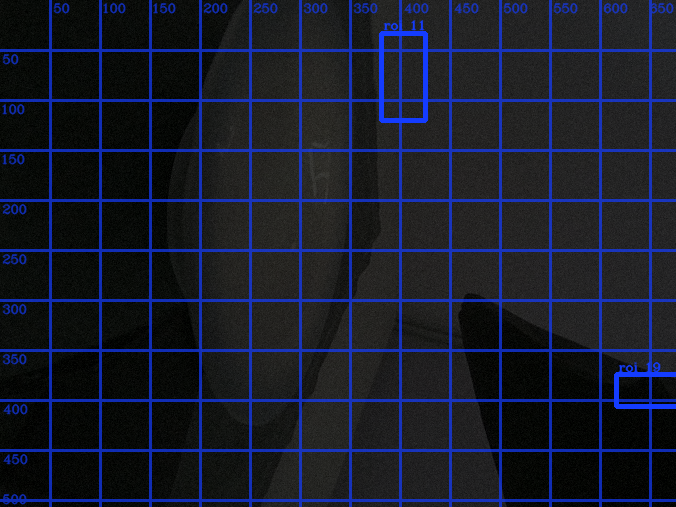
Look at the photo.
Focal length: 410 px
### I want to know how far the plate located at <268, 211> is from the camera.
approx. 9.0 inches

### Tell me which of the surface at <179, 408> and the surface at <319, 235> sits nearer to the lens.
the surface at <179, 408>

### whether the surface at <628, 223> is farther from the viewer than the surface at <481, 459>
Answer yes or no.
no

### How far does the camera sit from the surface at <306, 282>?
approx. 10.6 inches

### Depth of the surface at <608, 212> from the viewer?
approx. 20.3 inches

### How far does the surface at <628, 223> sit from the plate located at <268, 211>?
approx. 19.5 inches

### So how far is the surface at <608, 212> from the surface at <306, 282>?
approx. 17.4 inches

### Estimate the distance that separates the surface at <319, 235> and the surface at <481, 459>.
approx. 23.7 inches

